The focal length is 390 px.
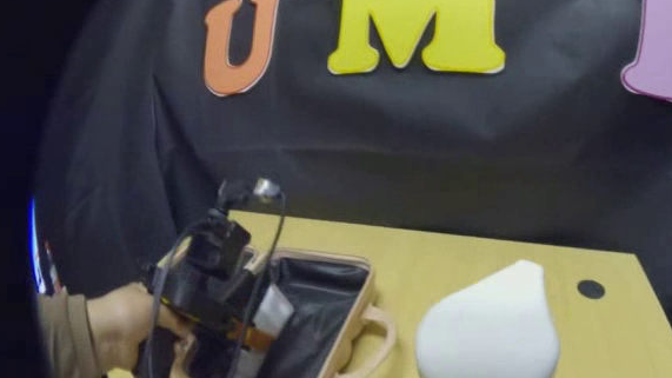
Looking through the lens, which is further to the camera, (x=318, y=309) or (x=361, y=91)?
(x=361, y=91)

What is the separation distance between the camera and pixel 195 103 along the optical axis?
906 mm

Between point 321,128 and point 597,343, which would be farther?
point 321,128

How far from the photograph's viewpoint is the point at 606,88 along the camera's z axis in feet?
1.796

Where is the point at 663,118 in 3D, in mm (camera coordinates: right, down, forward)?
(565, -191, 517)

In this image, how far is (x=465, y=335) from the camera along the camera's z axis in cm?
7.6

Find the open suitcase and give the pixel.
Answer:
[337, 366]

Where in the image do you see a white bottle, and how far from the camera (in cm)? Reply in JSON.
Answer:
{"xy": [487, 349], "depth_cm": 7.1}

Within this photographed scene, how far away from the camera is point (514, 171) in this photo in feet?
2.206

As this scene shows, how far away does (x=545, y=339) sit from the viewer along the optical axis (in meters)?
0.068

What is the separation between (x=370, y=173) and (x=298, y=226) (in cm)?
20.5

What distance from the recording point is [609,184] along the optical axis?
607 mm

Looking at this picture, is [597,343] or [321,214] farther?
[321,214]

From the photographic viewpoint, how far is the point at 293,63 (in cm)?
75.9

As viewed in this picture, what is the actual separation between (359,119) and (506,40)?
12.49 inches

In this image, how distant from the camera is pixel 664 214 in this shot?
573 millimetres

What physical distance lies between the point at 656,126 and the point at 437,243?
0.502 m

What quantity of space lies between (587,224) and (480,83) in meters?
0.387

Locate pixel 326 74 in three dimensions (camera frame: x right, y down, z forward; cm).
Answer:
(-3.3, -25.5, 74.3)
